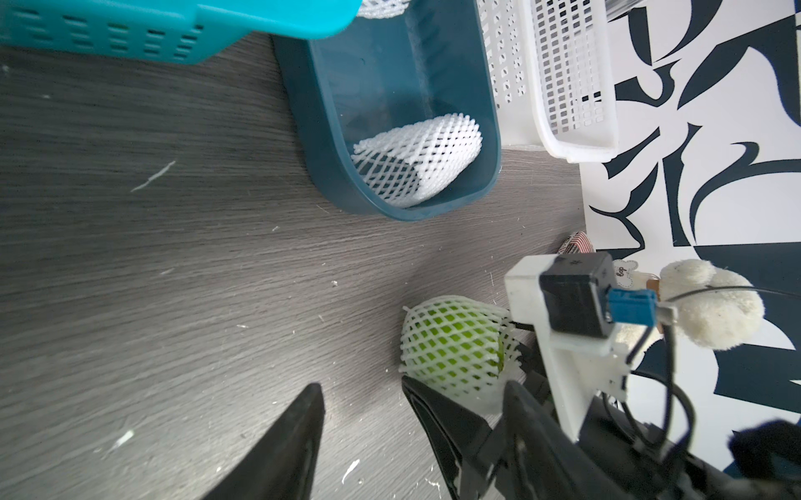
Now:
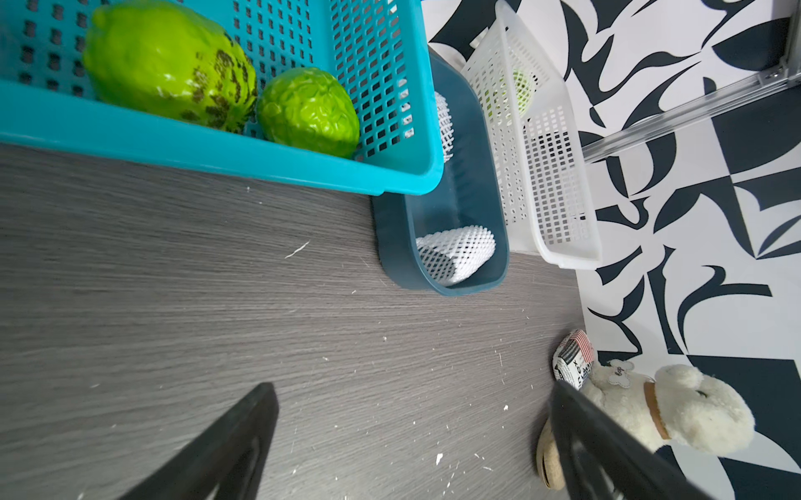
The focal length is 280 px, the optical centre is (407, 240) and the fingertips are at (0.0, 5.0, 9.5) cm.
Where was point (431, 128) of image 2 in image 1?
out of view
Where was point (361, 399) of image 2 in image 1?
[309, 363]
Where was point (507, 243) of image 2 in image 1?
[498, 136]
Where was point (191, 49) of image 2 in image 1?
out of view
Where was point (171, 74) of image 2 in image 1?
out of view
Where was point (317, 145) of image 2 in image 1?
out of view
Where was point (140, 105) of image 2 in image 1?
out of view
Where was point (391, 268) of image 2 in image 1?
[327, 187]
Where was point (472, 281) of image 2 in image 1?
[448, 194]
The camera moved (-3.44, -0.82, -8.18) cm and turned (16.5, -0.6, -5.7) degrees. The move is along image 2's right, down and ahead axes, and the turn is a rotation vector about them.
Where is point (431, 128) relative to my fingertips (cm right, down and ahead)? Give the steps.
Same point in image 1: out of view, so can't triangulate
Depth by eye ≈ 20.9 cm
Right of the camera ≈ 1.8 cm
Down from the camera ≈ -7.8 cm
From the fingertips = (right, down, depth) - fingertips = (1.8, -7.8, 20.9) - (0.0, 5.0, 9.5) = (1.8, -12.8, 11.4) cm
Between the fingers? no
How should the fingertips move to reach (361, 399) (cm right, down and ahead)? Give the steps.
Same point in image 1: (309, 363)
Lens distortion: small
With the camera's turn undone = (309, 363) rotated by (-16.5, 0.6, 5.7) degrees = (276, 462)
Shift in x = 276 - 361 = -85 px
Pixels from centre = 276 - 407 = -131 px
Depth = (focal length · move right - pixels from centre · move ahead) / shift = (280 · (-3.44) - (-131) · (-8.18)) / (-85) = (-963.2 - 1071.58) / (-85) = -2034.78 / (-85) = 23.9 cm
Right of the camera ≈ -3.9 cm
Down from the camera ≈ 12.8 cm
From the fingertips = (right, down, depth) - fingertips = (-3.9, 12.8, 23.9) - (0.0, 5.0, 9.5) = (-3.9, 7.8, 14.4) cm
Between the fingers? no
